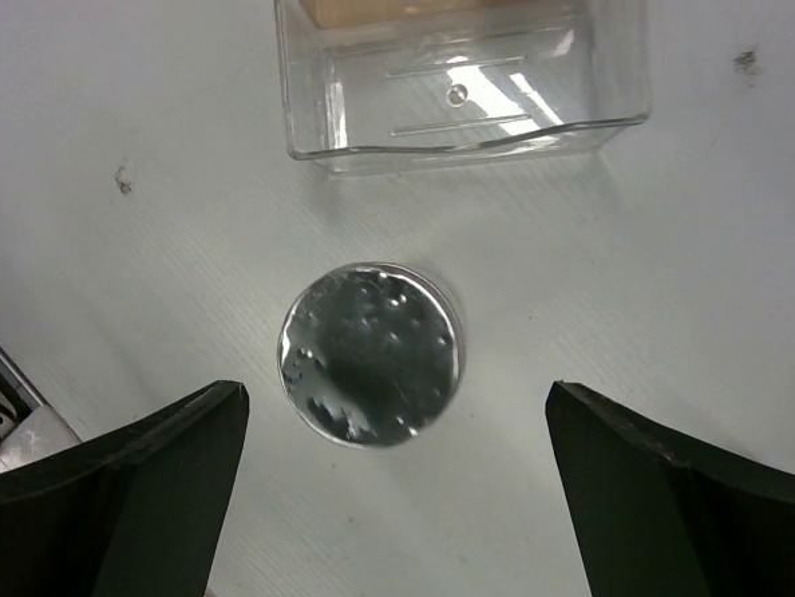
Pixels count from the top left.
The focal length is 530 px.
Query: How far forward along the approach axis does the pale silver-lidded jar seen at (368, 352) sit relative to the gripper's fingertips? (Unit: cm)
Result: 1.4 cm
